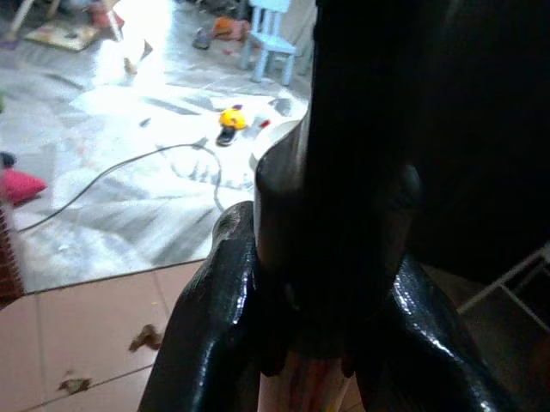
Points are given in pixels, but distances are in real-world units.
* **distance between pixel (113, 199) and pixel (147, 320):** 48.8 cm.
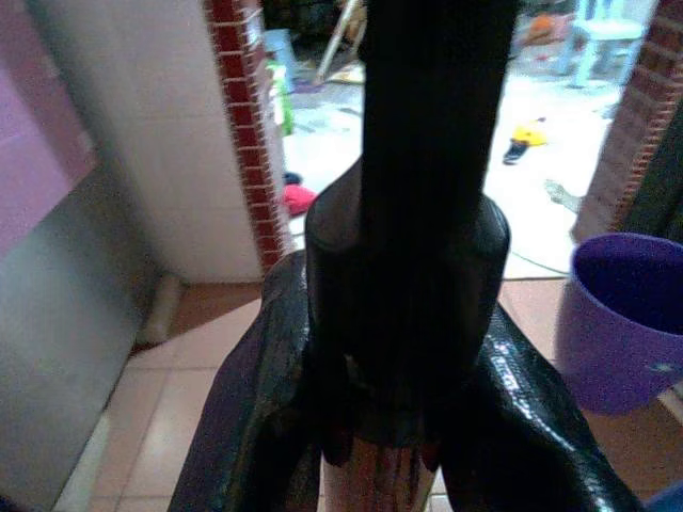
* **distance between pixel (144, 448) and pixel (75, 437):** 13.9 cm.
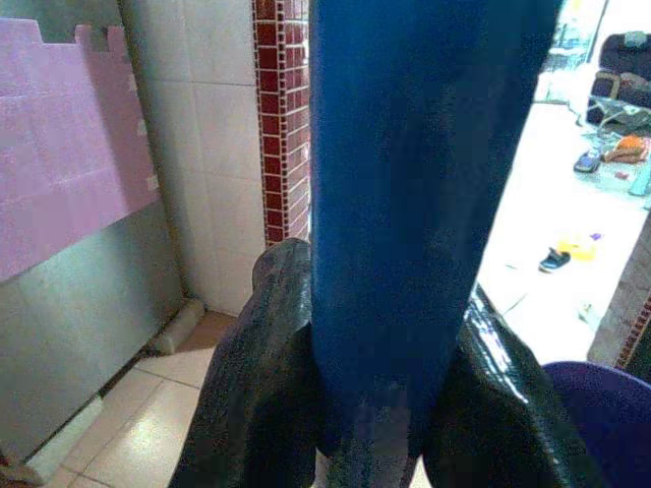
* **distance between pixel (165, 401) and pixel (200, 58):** 86.5 cm.
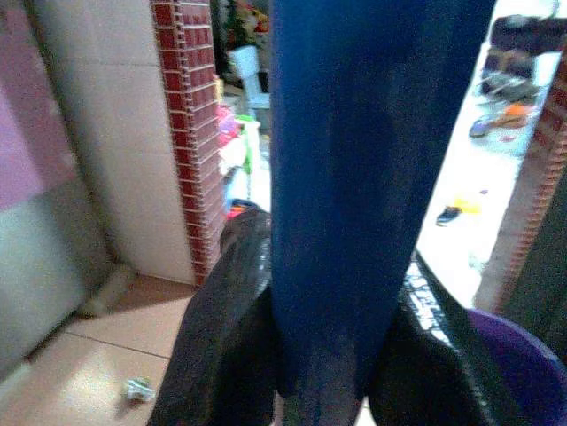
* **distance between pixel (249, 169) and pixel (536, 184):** 97.2 cm.
